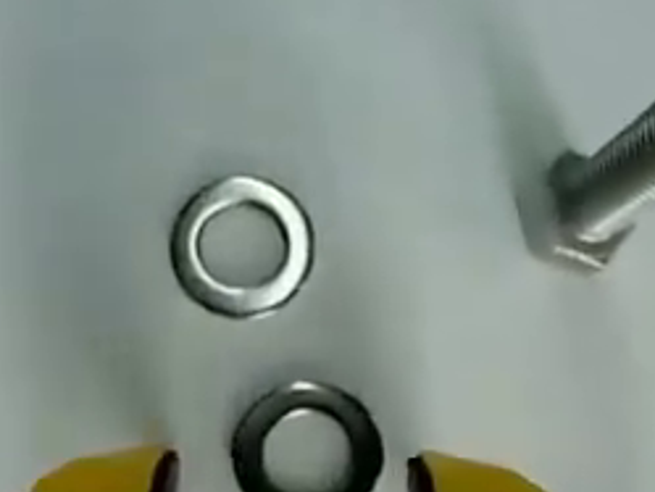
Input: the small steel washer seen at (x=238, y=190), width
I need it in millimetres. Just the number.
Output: 35
